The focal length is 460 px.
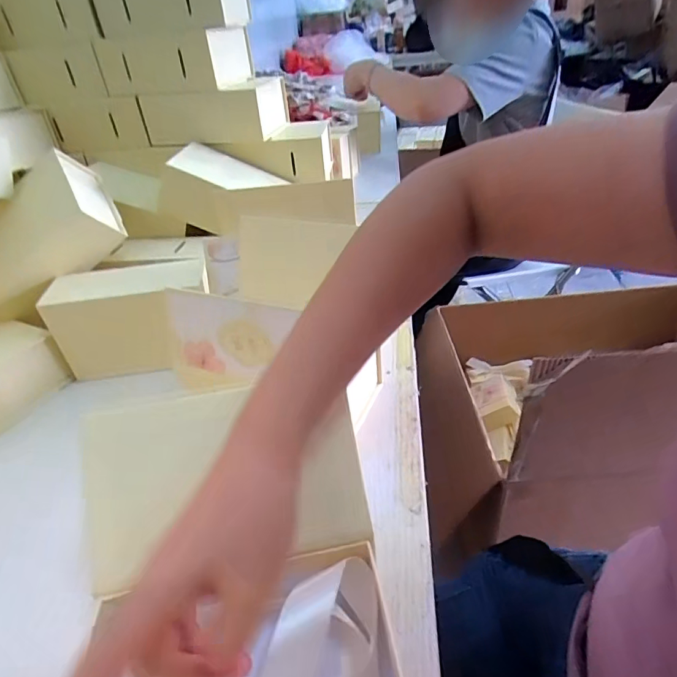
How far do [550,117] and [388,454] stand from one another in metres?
1.02

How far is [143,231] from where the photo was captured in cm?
56.0

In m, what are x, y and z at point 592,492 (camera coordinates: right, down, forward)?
(0.384, 0.234, 0.694)

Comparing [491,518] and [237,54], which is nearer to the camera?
[237,54]

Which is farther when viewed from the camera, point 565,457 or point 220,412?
point 565,457

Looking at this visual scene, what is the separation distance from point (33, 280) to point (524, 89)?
99.1 centimetres

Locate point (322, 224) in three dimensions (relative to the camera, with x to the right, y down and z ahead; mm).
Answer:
(-15, -108, 431)

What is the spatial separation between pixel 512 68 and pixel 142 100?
0.75 meters

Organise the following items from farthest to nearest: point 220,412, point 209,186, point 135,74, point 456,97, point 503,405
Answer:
1. point 503,405
2. point 456,97
3. point 135,74
4. point 209,186
5. point 220,412

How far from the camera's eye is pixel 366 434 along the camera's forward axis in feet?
1.34

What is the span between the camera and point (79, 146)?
2.010 ft

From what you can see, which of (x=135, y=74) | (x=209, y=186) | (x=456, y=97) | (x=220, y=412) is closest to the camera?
(x=220, y=412)

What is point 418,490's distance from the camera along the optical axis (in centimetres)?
35.6

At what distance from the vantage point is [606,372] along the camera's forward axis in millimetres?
638

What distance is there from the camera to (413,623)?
0.920 ft

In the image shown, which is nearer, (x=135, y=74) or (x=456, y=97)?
(x=135, y=74)

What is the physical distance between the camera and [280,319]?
347mm

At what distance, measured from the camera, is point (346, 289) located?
26.7cm

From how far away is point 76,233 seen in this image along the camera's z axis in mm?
469

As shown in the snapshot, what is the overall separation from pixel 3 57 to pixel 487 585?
0.85 metres

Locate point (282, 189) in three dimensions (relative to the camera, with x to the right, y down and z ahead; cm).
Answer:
(-6.1, -16.2, 49.8)

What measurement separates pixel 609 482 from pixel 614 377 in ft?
0.56

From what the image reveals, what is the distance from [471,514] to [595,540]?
7.25 inches
